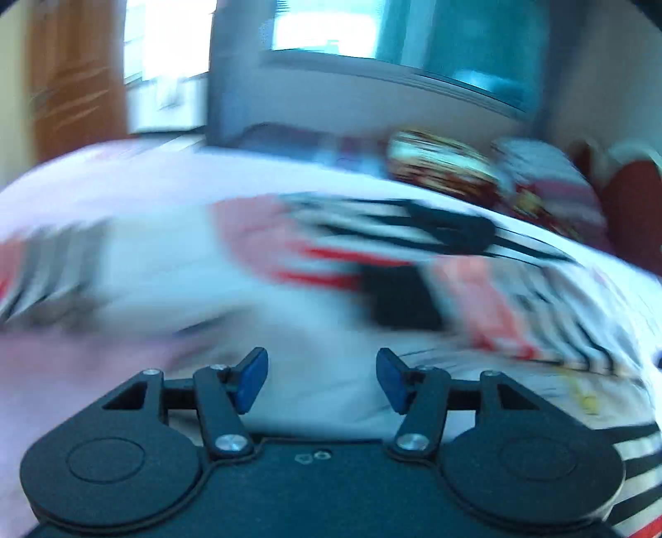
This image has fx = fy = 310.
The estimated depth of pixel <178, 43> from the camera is 2.26m.
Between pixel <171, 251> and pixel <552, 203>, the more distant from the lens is pixel <552, 203>.
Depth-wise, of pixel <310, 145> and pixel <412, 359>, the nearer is pixel <412, 359>.
